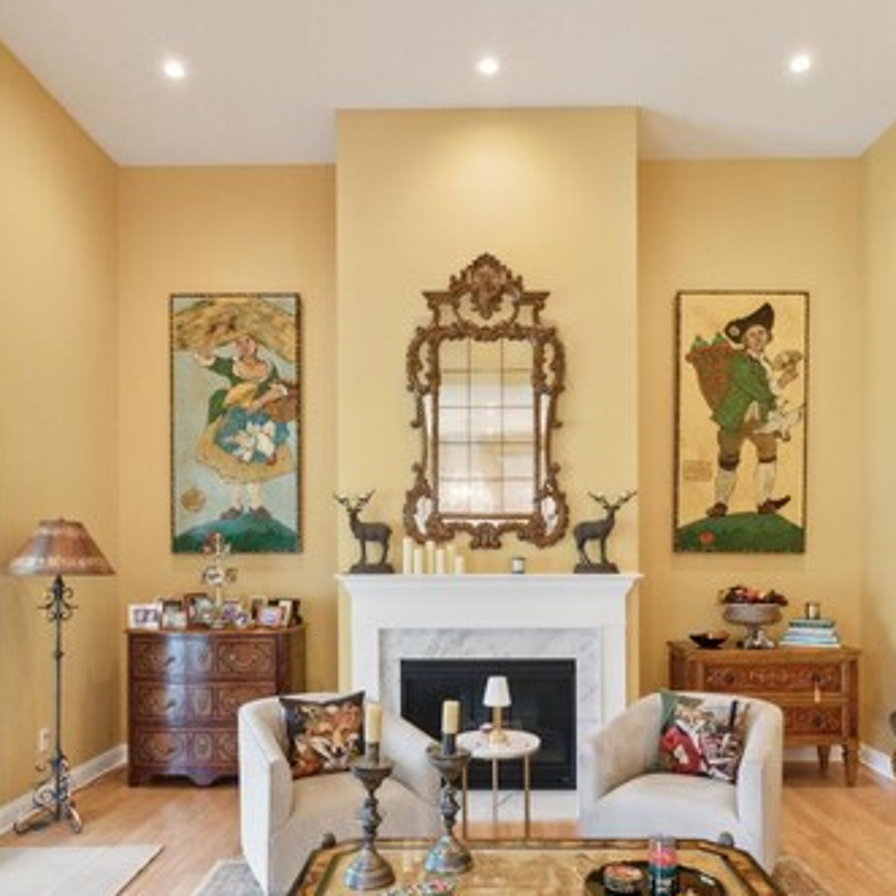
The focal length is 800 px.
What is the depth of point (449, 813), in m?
2.436
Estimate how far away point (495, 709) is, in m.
3.340
